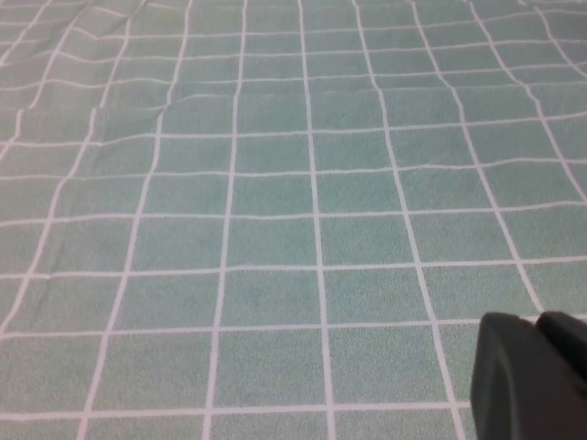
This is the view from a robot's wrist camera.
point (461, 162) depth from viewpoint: 36.3 cm
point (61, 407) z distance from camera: 24.8 cm
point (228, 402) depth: 24.7 cm
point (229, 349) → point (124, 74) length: 27.2 cm
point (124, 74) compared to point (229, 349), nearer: Point (229, 349)
